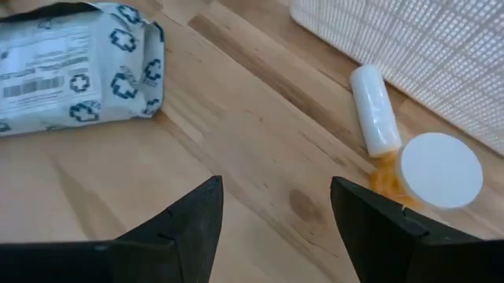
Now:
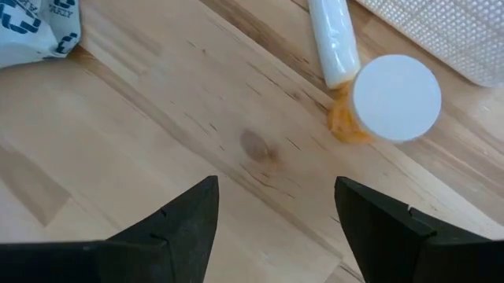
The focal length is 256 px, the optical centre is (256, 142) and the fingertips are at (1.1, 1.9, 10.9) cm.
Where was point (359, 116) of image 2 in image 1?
[407, 183]
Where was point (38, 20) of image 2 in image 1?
[137, 89]
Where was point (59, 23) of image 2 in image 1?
[147, 91]
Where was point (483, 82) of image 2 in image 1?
out of view
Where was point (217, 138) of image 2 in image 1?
[269, 196]
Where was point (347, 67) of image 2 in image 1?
[388, 139]
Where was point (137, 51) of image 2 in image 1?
[205, 115]
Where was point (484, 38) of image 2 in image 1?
out of view
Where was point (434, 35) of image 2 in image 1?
[466, 117]
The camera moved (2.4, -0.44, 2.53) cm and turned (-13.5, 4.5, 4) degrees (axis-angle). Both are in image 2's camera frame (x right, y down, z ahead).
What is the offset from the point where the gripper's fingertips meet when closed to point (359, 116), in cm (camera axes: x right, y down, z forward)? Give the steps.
Match in image 1: (407, 183)
Lens distortion: small
Without the rotation = (407, 183) rotated by (13.5, -4.5, -4) degrees = (381, 112)
Shift in x = 381 - 359 = 22 px
Pixels from centre = 381 - 256 = 125 px
Depth = (focal length · move right - pixels from centre · move ahead) / shift = (256 · 2.4 - 125 · 2.53) / 22 = (614.4 - 316.25) / 22 = 298.15 / 22 = 13.6 cm
Right of the camera = (x - centre x) · depth / focal length = (359 - 256) · 13.6 / 256 = 5.5 cm
Down from the camera = (y - centre y) · depth / focal length = (116 - 142) · 13.6 / 256 = -1.4 cm
From the fingertips = (right, down, depth) - fingertips = (5.5, -1.4, 13.6) - (1.1, 1.9, 10.9) = (4.4, -3.3, 2.7) cm
If I closed now, would that point be between the fingertips? no
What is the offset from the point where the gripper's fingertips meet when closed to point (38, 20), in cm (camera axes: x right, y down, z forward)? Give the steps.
Match in image 1: (137, 89)
Lens distortion: small
Without the rotation = (137, 89) rotated by (13.5, -4.5, -4) degrees = (94, 28)
Shift in x = 94 - 38 = 56 px
Pixels from centre = 94 - 256 = -162 px
Depth = (focal length · move right - pixels from centre · move ahead) / shift = (256 · 2.4 - (-162) · 2.53) / 56 = (614.4 - (-409.86)) / 56 = 1024.26 / 56 = 18.3 cm
Right of the camera ≈ -15.8 cm
Down from the camera ≈ -8.8 cm
From the fingertips = (right, down, depth) - fingertips = (-15.8, -8.8, 18.3) - (1.1, 1.9, 10.9) = (-16.9, -10.7, 7.4) cm
If I closed now, would that point be between the fingertips? no
